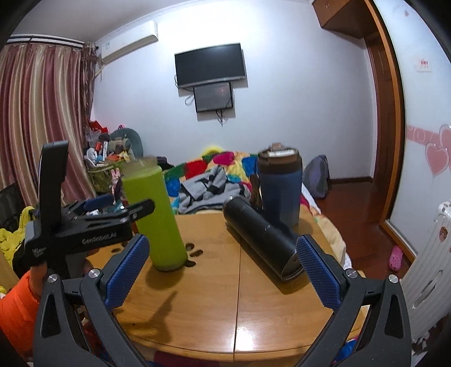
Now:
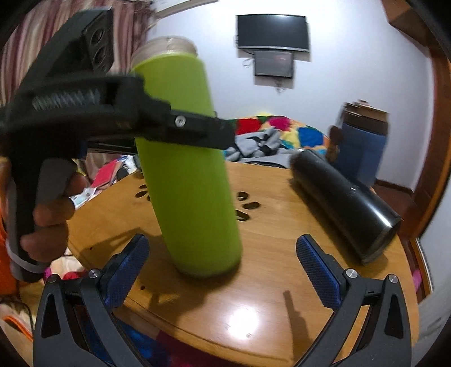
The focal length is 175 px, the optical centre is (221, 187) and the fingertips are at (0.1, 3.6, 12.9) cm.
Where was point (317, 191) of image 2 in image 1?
[245, 232]
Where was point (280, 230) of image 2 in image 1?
[220, 269]
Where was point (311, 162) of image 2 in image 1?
[239, 209]
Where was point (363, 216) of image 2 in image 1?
[274, 248]
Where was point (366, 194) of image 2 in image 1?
[277, 229]
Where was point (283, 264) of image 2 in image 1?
[224, 293]
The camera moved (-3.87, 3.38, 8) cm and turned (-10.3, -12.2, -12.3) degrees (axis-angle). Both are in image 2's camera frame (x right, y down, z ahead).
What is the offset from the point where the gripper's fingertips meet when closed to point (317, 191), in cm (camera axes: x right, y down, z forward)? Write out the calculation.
Match in image 1: (245, 232)
Lens distortion: too large to triangulate
Estimated depth ≈ 20.5 cm
Right of the camera ≈ 12.7 cm
Down from the camera ≈ 0.4 cm
Offset = (right, down, depth) - fingertips = (12.7, 0.4, 20.5) - (0.1, 3.6, 12.9) = (12.6, -3.2, 7.6) cm
Between the fingers? no
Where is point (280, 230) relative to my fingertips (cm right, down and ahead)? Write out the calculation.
Match in image 1: (220, 269)
Lens distortion: too large to triangulate
Estimated depth ≈ 19.2 cm
Right of the camera ≈ 6.8 cm
Down from the camera ≈ 5.0 cm
Offset = (right, down, depth) - fingertips = (6.8, 5.0, 19.2) - (0.1, 3.6, 12.9) = (6.7, 1.4, 6.3) cm
Between the fingers? no
